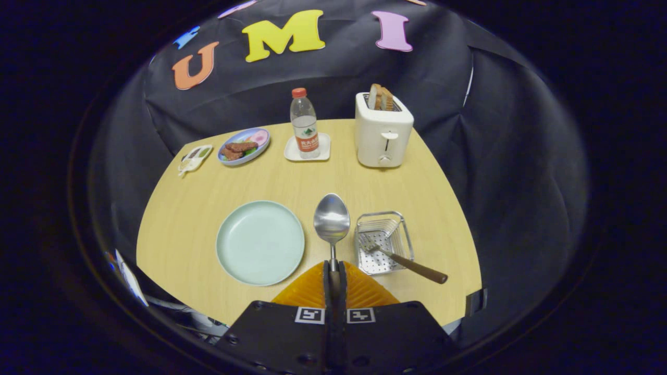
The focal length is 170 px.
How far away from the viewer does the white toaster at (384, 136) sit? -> ~32.8 centimeters
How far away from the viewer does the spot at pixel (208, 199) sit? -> ~38.7 centimeters
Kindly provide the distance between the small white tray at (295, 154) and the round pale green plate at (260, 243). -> ~30.9 centimeters
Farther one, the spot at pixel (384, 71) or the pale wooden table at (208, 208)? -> the spot at pixel (384, 71)
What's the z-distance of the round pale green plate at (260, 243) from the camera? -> ~30.5 centimeters
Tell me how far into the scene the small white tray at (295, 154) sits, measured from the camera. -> ~48.3 centimeters
